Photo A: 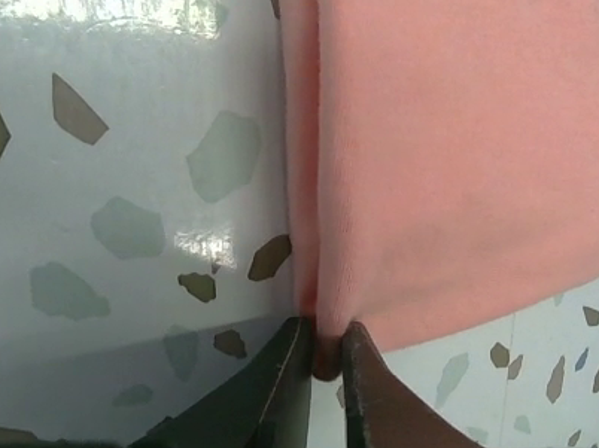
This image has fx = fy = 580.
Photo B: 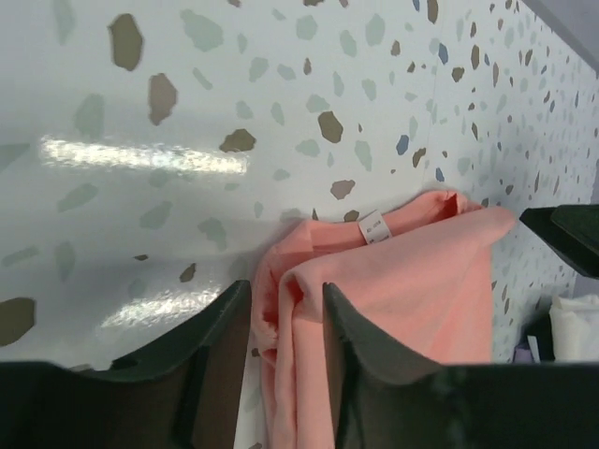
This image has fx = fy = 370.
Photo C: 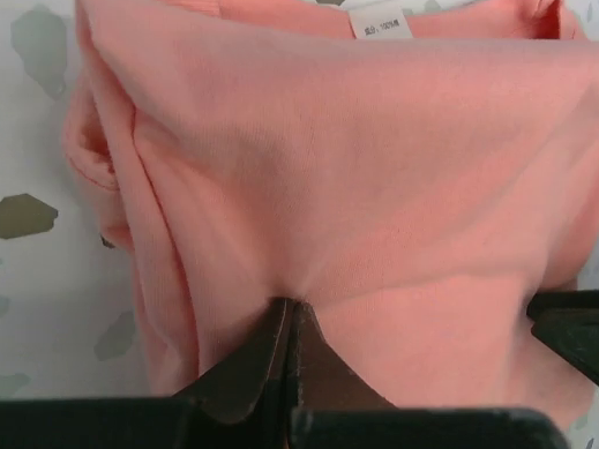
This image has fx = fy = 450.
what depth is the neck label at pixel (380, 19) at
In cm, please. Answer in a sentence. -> In this image, the depth of the neck label at pixel (380, 19) is roughly 15.4 cm.
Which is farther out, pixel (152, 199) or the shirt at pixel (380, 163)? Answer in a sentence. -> Between the shirt at pixel (380, 163) and pixel (152, 199), the one that lies farther from the camera is the shirt at pixel (380, 163).
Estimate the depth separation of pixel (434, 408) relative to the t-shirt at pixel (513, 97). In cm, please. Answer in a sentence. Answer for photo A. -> Measured from the camera, pixel (434, 408) sits behind the t-shirt at pixel (513, 97) by 2.8 cm.
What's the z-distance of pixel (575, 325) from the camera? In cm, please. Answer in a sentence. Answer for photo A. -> The camera sees pixel (575, 325) at a depth of 23.1 cm.
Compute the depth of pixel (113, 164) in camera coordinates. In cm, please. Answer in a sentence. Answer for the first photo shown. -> Measured from the camera, pixel (113, 164) is 11.9 cm away.
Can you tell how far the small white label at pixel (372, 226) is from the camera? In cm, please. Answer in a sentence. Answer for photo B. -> The small white label at pixel (372, 226) sits 24.6 cm from the camera.
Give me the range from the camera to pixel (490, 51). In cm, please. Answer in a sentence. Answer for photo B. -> The range from the camera to pixel (490, 51) is 31.7 cm.
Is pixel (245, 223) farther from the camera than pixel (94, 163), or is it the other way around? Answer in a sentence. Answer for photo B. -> Of the two, pixel (245, 223) and pixel (94, 163), the farther is pixel (245, 223).
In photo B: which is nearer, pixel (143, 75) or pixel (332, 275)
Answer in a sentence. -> When pixel (143, 75) and pixel (332, 275) are compared by distance to the camera, the closer is pixel (143, 75).
